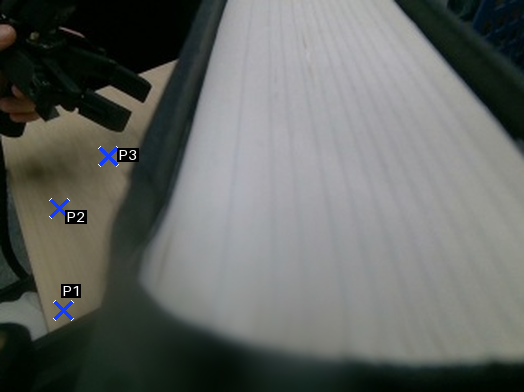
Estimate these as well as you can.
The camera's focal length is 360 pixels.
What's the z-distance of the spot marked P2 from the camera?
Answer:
345 millimeters from the camera.
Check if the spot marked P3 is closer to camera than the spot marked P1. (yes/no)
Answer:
no
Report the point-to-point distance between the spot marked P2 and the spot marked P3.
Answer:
Roughly 83 millimeters in a straight line.
